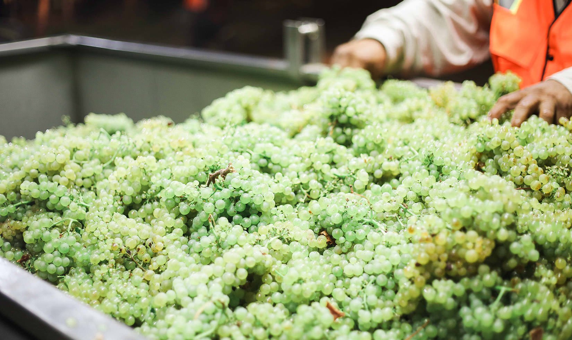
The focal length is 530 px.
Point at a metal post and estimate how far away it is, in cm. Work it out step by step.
Position in the image: (303, 43)
Edges: (295, 76), (308, 17)
Size in pixels = √((308 - 295)² + (76 - 17)²) = 60 px
Physical size ≈ 12.0 cm
Distance = focal length × physical size / size in pixels = 530 × 12.0 / 60 = 106.0 cm
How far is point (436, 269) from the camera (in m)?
0.511
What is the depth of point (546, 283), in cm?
51.5
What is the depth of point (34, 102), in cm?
113.2
